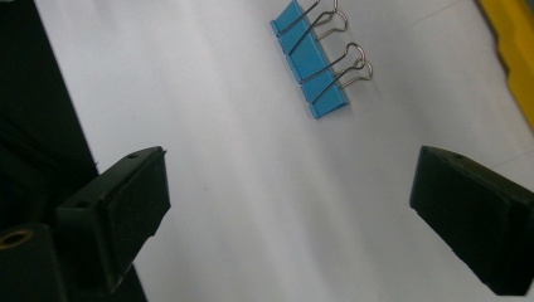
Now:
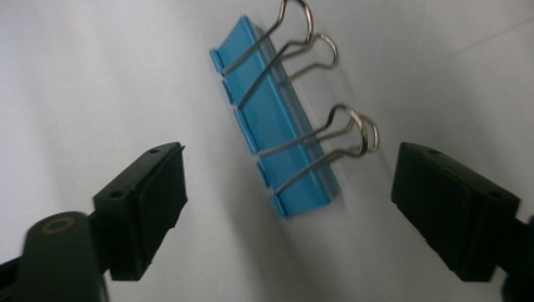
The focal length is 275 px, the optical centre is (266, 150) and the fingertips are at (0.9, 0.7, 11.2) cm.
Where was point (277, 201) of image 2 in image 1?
[312, 109]
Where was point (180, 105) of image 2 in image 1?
[250, 55]
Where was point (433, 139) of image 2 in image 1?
[406, 72]
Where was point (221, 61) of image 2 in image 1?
[277, 27]
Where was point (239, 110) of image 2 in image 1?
[289, 56]
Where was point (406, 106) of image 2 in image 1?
[388, 51]
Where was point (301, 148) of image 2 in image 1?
[328, 73]
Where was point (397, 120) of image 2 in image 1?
[383, 60]
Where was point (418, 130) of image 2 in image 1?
[396, 64]
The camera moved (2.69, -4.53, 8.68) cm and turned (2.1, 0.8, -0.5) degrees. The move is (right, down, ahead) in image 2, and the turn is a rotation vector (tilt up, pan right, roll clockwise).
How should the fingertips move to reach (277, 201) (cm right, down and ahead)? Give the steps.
Match in image 1: (312, 109)
Lens distortion: small
Corrected for the turn = (312, 109) rotated by (-2.1, -0.8, 0.5) degrees = (308, 120)
Disparity in y = 120 − 201 = -81 px
Pixels from centre = 120 − 150 = -30 px
Depth = (focal length × move down − pixels from centre × move ahead) / disparity = (275 × (-4.53) − (-30) × 8.68) / (-81) = (-1245.75 − (-260.4)) / (-81) = -985.35 / (-81) = 12.2 cm
Right of the camera = (x − centre x) × depth / focal length = (277 − 266) × 12.2 / 275 = 0.5 cm
Down from the camera = (y − centre y) × depth / focal length = (201 − 150) × 12.2 / 275 = 2.3 cm
From the fingertips = (right, down, depth) − fingertips = (0.5, 2.3, 12.2) − (0.9, 0.7, 11.2) = (-0.4, 1.6, 1.0) cm
Between the fingers? no
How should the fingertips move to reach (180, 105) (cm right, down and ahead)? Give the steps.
Match in image 1: (250, 55)
Lens distortion: small
Corrected for the turn = (250, 55) rotated by (-2.1, -0.8, 0.5) degrees = (247, 66)
Disparity in x = 247 − 180 = 67 px
Pixels from centre = 247 − 266 = -19 px
Depth = (focal length × move right − pixels from centre × move ahead) / disparity = (275 × 2.69 − (-19) × 8.68) / 67 = (739.75 − (-164.92)) / 67 = 904.67 / 67 = 13.5 cm
Right of the camera = (x − centre x) × depth / focal length = (180 − 266) × 13.5 / 275 = -4.2 cm
Down from the camera = (y − centre y) × depth / focal length = (105 − 150) × 13.5 / 275 = -2.2 cm
From the fingertips = (right, down, depth) − fingertips = (-4.2, -2.2, 13.5) − (0.9, 0.7, 11.2) = (-5.1, -2.9, 2.3) cm
Between the fingers? no
